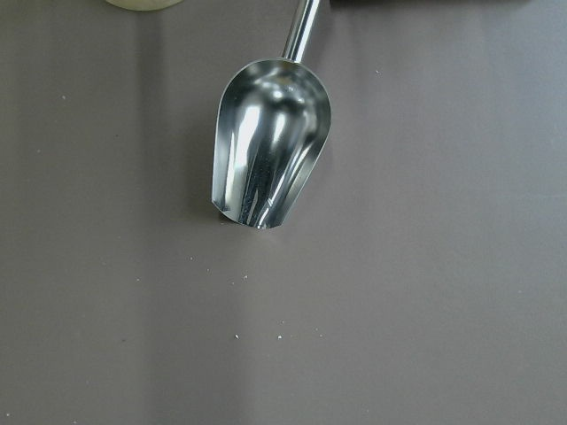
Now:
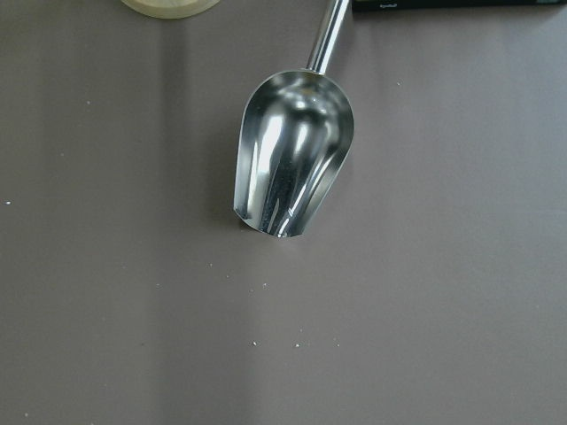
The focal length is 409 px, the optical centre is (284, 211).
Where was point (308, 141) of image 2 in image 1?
[286, 131]
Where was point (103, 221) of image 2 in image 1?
[81, 217]
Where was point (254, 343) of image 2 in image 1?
[237, 336]
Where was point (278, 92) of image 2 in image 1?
[254, 82]
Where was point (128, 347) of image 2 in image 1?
[110, 343]
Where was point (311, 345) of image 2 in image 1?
[294, 337]
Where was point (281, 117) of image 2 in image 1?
[258, 107]
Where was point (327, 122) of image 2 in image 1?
[305, 112]
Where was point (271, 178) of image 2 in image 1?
[249, 170]
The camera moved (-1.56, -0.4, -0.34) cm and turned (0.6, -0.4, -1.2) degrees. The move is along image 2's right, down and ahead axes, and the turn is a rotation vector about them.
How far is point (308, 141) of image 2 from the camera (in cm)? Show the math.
In image 1: (286, 131)
Lens distortion: small
Without the rotation = (286, 131) rotated by (-0.6, 0.4, 1.2) degrees = (290, 136)
Disparity in x = 290 - 308 = -18 px
Pixels from centre = 290 - 284 = 6 px
Depth = (focal length · move right - pixels from centre · move ahead) / disparity = (409 · (-1.56) - 6 · (-0.34)) / (-18) = (-638.04 - (-2.04)) / (-18) = -636 / (-18) = 35.3 cm
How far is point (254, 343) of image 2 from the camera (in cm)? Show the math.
In image 1: (237, 336)
Lens distortion: small
Without the rotation = (237, 336) rotated by (-0.6, 0.4, 1.2) degrees = (237, 340)
Disparity in x = 237 - 254 = -17 px
Pixels from centre = 237 - 284 = -47 px
Depth = (focal length · move right - pixels from centre · move ahead) / disparity = (409 · (-1.56) - (-47) · (-0.34)) / (-17) = (-638.04 - 15.98) / (-17) = -654.02 / (-17) = 38.5 cm
